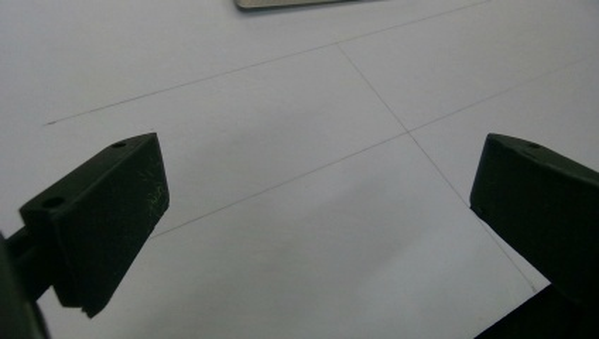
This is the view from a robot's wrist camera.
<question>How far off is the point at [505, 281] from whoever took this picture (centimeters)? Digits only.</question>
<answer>15.3</answer>
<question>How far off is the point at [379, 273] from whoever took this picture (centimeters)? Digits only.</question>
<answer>15.0</answer>
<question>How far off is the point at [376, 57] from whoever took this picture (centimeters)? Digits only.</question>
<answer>23.1</answer>
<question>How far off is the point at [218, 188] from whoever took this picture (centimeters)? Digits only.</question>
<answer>16.6</answer>
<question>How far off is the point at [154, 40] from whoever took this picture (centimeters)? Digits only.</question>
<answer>22.0</answer>
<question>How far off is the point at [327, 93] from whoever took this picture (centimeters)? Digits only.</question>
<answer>20.8</answer>
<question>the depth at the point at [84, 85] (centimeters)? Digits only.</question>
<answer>19.3</answer>
